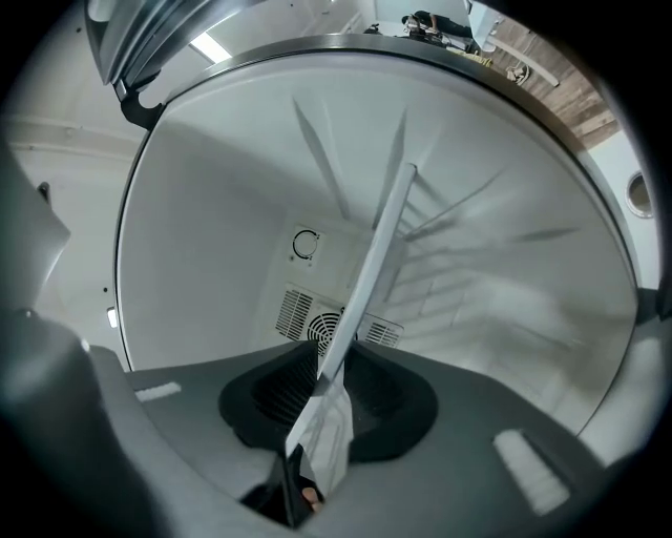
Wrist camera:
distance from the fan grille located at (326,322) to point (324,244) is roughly 0.121 m
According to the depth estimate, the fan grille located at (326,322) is 0.240 m from the camera.
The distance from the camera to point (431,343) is 0.215 m.
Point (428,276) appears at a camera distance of 0.217 m.
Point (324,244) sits 0.240 m from the camera.
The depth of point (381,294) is 0.233 m.
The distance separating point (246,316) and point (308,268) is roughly 0.135 m.
